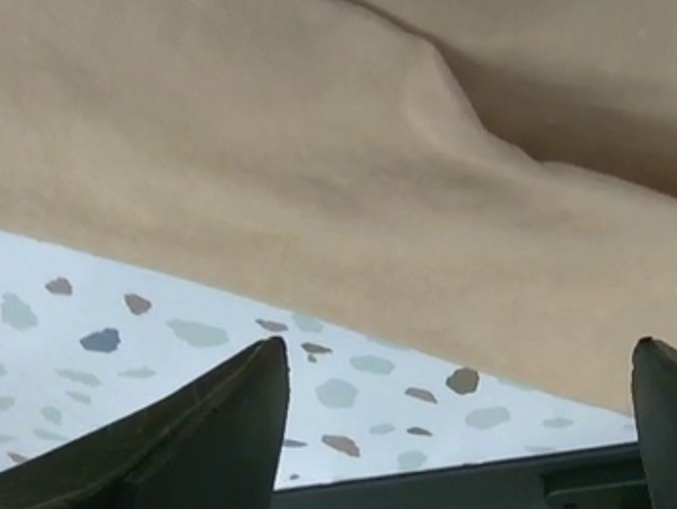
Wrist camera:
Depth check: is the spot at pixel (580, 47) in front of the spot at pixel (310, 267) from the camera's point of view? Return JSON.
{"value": true}
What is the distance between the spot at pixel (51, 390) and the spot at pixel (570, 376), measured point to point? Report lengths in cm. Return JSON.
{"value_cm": 20.0}
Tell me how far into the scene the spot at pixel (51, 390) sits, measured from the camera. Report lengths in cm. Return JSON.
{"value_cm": 31.9}
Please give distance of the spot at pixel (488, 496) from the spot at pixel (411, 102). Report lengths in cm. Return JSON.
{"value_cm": 21.3}
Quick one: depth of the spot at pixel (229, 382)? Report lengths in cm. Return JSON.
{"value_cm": 12.0}
